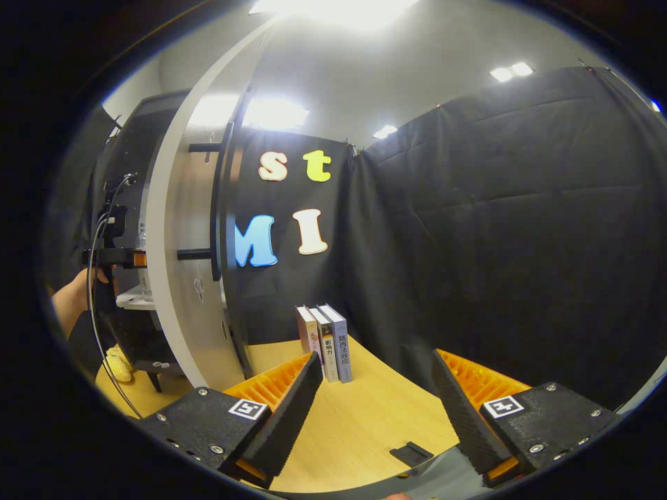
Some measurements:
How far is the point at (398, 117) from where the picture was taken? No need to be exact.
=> ~0.86m.
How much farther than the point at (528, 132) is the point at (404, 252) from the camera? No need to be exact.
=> ~0.21m.
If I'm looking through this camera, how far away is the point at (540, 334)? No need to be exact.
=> ~0.16m.
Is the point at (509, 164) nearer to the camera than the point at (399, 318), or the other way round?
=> The point at (509, 164).
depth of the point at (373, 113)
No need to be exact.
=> ~0.84m.
